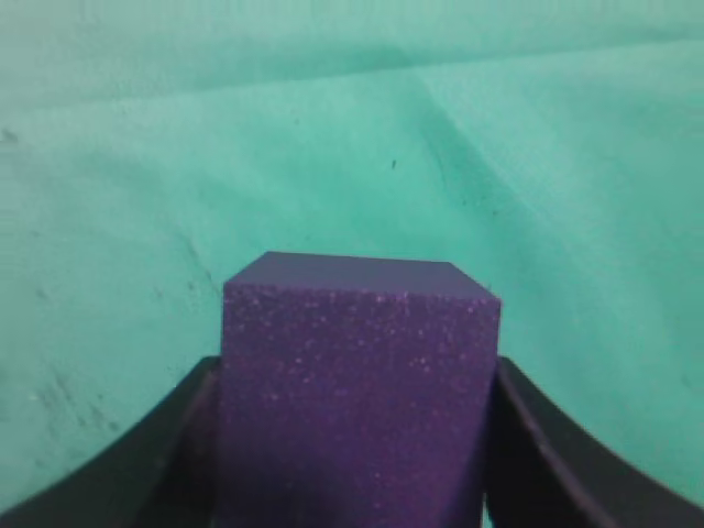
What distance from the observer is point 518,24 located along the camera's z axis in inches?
6.49

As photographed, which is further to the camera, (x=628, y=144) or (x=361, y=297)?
(x=628, y=144)

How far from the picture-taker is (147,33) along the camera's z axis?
0.531ft

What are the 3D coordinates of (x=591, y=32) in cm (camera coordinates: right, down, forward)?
(7.2, -6.5, 16.6)

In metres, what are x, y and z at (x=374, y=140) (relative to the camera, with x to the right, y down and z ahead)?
(0.006, -0.032, 0.168)

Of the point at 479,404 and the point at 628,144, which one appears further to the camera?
the point at 628,144

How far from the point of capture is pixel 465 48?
165mm

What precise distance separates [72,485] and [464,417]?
7.3cm

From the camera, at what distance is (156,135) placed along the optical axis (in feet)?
0.544

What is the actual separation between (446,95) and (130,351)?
12.9 cm

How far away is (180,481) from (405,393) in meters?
0.048

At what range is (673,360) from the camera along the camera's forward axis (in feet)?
0.591

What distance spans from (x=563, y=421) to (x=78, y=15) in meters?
0.167

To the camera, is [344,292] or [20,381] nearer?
[344,292]

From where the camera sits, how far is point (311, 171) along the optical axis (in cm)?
16.8

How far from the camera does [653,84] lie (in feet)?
0.552

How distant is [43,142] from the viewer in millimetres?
165

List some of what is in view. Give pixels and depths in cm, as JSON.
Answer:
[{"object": "cube block", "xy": [358, 385], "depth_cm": 11.3}]
